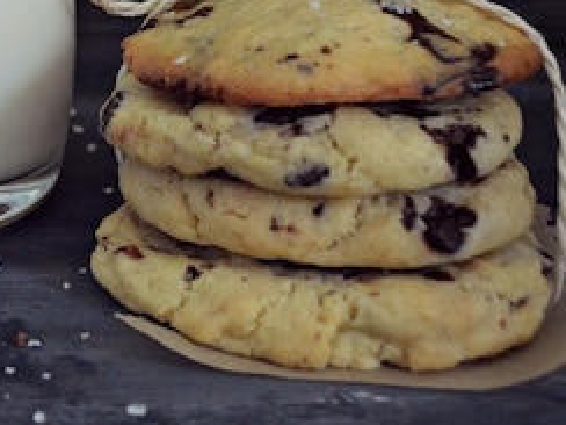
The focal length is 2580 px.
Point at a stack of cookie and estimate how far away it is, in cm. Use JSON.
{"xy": [325, 177], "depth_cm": 52.4}
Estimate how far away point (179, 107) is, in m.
0.552
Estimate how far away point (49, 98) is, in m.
0.596
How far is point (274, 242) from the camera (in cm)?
53.1
